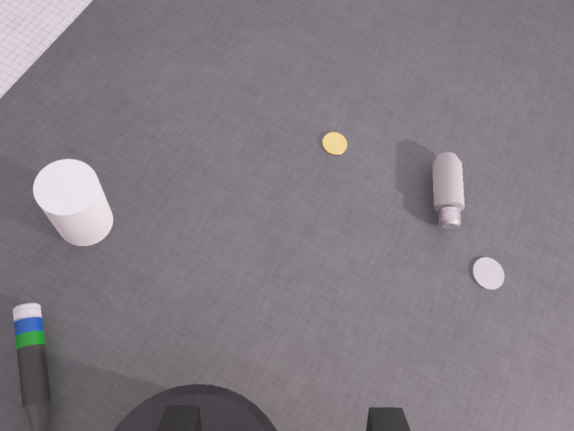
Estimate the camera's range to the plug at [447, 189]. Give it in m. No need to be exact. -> Maybe 0.36 metres.
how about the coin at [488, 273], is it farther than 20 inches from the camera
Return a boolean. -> False
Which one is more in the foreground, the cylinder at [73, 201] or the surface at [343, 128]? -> The cylinder at [73, 201] is closest.
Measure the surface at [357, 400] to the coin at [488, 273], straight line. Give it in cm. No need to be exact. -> Estimated: 13 centimetres.
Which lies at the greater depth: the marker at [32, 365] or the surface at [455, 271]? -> The surface at [455, 271] is further.
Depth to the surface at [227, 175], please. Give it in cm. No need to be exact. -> The surface at [227, 175] sits about 36 centimetres away.
